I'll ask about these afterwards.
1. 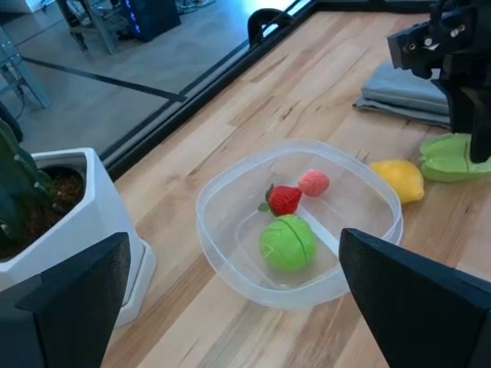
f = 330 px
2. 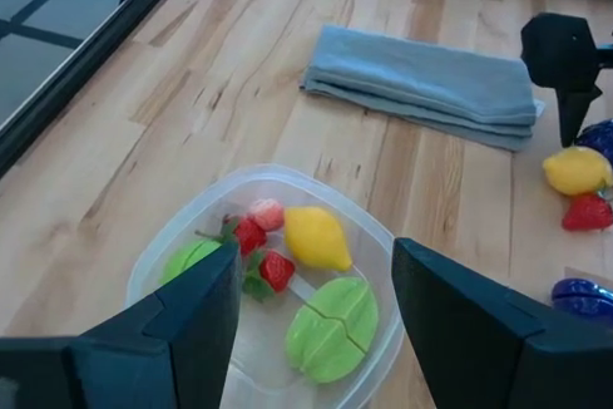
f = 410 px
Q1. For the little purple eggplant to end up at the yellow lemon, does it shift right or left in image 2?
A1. Left.

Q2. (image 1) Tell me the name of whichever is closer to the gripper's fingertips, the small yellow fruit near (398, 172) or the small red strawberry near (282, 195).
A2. The small red strawberry.

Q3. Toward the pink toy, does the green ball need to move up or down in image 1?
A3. Up.

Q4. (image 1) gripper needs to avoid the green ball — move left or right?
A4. Left.

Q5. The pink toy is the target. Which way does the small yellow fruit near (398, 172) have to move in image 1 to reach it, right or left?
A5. Left.

